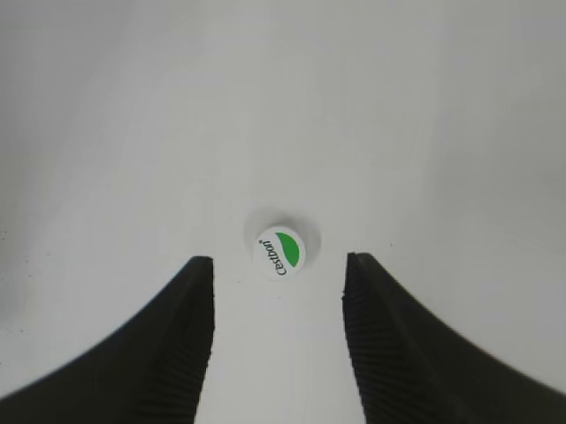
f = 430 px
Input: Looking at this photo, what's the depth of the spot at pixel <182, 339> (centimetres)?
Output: 8.6cm.
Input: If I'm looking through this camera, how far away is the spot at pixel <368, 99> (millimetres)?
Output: 242mm.
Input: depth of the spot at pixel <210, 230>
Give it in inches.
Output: 9.5in.
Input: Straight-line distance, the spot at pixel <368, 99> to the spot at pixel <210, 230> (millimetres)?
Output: 114mm.
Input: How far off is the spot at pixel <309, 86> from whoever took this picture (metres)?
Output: 0.242m.
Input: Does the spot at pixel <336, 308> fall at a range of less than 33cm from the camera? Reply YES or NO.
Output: YES.
